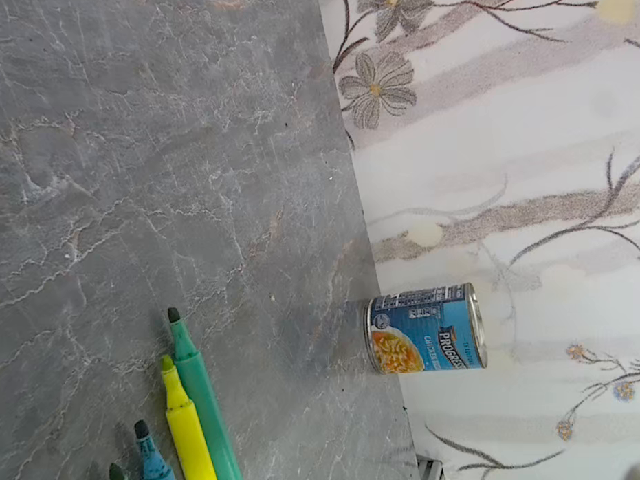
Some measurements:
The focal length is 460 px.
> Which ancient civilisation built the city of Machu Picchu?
The Inca civilisation
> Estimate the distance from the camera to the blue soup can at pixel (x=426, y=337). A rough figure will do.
About 19 inches
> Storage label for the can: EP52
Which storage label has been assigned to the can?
EP52
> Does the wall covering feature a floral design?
Yes, the wall covering is decorated with flowers and branches.
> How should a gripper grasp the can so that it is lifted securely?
The gripper should close evenly around the can's curved side with moderate force, avoiding the rims at its ends.
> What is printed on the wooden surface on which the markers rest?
The surface is not wooden in appearance; it is grey with a veined, stone-like pattern.
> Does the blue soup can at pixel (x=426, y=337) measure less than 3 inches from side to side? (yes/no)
No
